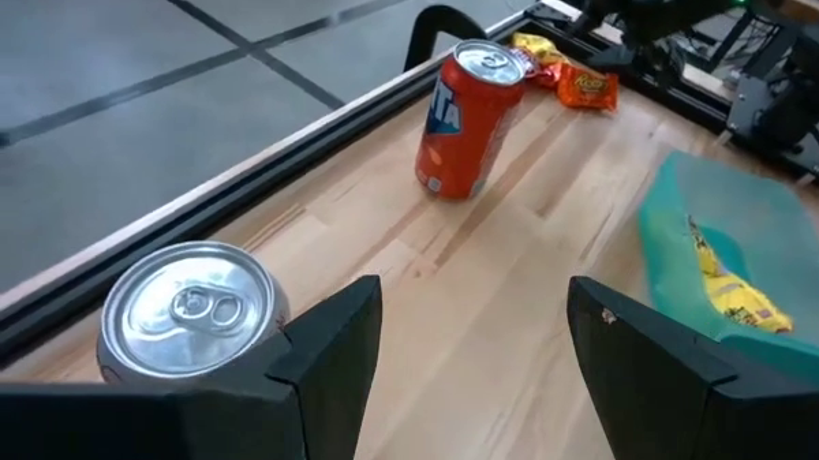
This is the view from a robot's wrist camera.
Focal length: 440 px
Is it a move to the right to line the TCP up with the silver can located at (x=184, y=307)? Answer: No
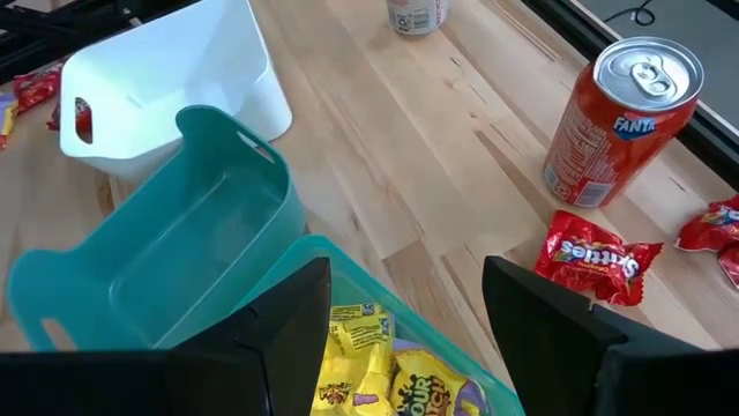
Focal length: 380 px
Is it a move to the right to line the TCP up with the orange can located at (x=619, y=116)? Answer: Yes
